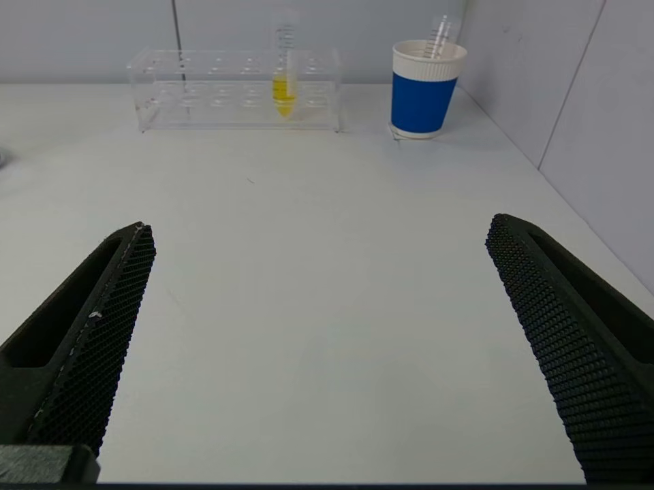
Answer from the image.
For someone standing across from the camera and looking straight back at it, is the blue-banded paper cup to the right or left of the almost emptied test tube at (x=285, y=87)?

left

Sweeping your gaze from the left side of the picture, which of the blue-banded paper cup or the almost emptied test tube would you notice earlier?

the almost emptied test tube

